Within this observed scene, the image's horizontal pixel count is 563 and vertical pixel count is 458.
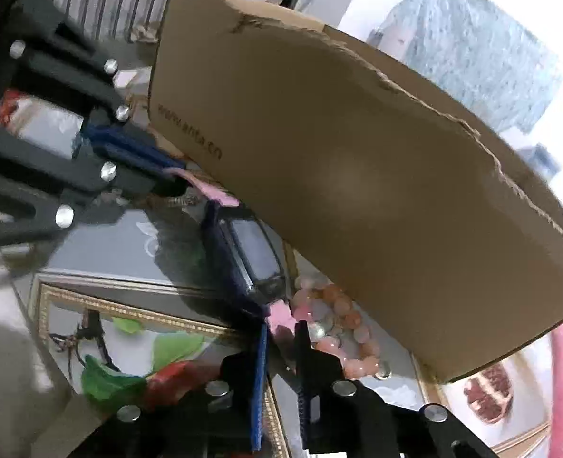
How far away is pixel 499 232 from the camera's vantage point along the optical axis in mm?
94

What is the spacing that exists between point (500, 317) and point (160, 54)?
0.259 m

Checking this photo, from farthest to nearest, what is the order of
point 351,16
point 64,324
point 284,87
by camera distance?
point 351,16 > point 284,87 > point 64,324

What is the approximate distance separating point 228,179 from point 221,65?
0.073m

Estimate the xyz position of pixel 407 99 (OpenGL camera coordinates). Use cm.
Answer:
(4.7, 5.1, -9.6)

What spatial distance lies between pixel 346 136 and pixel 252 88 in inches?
2.25

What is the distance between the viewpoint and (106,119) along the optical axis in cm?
14.3

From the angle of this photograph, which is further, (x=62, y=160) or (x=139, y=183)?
(x=139, y=183)

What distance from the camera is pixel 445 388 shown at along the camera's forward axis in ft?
0.485

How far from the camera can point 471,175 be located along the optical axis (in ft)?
0.306

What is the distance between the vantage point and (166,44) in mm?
159

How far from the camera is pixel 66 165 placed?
0.112m

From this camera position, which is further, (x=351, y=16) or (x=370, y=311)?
(x=351, y=16)

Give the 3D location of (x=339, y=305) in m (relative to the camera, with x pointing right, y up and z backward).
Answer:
(0.033, -0.042, -0.156)

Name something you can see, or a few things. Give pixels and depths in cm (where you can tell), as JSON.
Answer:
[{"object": "box", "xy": [371, 195], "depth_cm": 12.8}, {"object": "pink bead bracelet", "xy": [339, 324]}]

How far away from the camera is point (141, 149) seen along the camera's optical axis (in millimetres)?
157

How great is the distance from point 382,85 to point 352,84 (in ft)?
0.043

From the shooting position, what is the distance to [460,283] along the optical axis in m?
0.117
